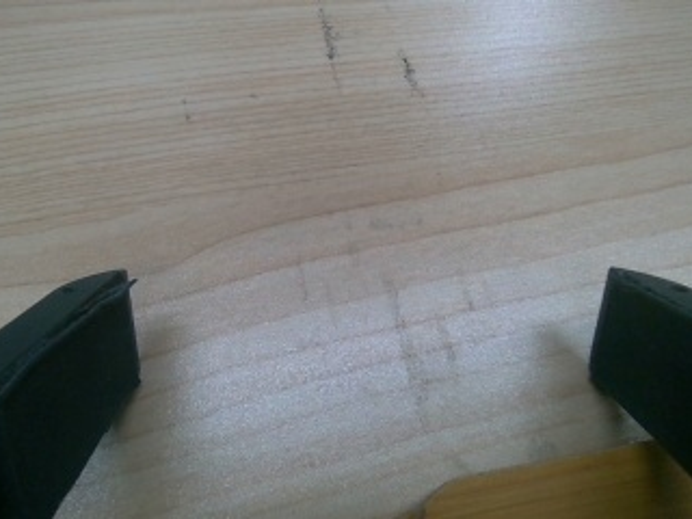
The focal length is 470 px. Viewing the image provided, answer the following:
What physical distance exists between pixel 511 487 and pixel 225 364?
5.9 centimetres

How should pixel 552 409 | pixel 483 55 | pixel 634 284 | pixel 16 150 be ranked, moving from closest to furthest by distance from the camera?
1. pixel 634 284
2. pixel 552 409
3. pixel 16 150
4. pixel 483 55

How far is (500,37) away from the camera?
147 millimetres

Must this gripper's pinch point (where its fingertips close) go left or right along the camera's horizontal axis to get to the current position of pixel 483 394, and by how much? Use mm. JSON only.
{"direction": "right", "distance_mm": 27}

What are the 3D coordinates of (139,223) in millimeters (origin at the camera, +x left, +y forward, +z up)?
(51, 113, 9)

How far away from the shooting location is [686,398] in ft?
0.232

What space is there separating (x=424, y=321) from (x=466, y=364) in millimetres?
12

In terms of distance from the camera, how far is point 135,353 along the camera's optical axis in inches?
3.26

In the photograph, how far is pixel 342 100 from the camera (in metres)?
0.133

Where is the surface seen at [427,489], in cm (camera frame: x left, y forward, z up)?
(-1.5, 9.1, -4.4)

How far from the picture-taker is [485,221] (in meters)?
0.118

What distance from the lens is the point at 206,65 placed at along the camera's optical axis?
13.6cm

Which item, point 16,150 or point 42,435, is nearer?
point 42,435

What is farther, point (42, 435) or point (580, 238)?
point (580, 238)

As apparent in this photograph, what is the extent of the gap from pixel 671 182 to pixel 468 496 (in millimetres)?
98

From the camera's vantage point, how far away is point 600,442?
3.82 inches

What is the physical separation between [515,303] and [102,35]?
0.142 m

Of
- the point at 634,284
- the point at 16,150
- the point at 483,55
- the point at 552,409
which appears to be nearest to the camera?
the point at 634,284

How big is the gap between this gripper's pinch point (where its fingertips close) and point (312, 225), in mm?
19

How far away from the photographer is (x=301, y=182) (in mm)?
120

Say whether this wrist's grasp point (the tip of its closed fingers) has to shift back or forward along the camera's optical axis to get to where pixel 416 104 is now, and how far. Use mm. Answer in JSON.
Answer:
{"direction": "forward", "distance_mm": 20}

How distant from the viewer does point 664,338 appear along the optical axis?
0.073 metres

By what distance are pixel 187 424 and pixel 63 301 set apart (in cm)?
3.7

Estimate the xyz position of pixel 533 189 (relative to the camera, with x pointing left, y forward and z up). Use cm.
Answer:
(-4.8, 12.3, 1.8)

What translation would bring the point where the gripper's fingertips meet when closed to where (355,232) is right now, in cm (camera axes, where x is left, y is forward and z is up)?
(0.0, 0.1, 1.4)

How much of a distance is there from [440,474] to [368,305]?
3.7 cm

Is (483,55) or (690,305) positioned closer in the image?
(690,305)
